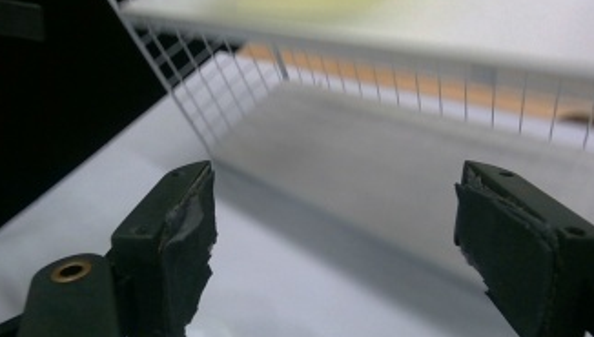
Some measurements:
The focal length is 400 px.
If you measured from the camera, would the point at x=26, y=232 or the point at x=93, y=71 be closer? Answer: point at x=26, y=232
is the camera less than 24cm away from the point at x=370, y=75
(Y/N) Answer: N
In this photo, does the point at x=339, y=30 lie less than 8cm from the point the shot was taken from? (Y/N) Answer: N
Need to know how much deeper the point at x=188, y=84 is than the point at x=392, y=88. [cm] Answer: 19.0
camera to the point at x=376, y=226 distance pls
[cm] Answer: 34.2
I want to know how far the point at x=339, y=30 is from the point at x=370, y=75. [cm] Answer: 29.3
Estimate the true distance between the point at x=392, y=88 and the point at x=93, y=71. [cm] Answer: 84.5
How far is the point at x=26, y=232 away from the point at x=376, y=226 in cm? Answer: 45.6
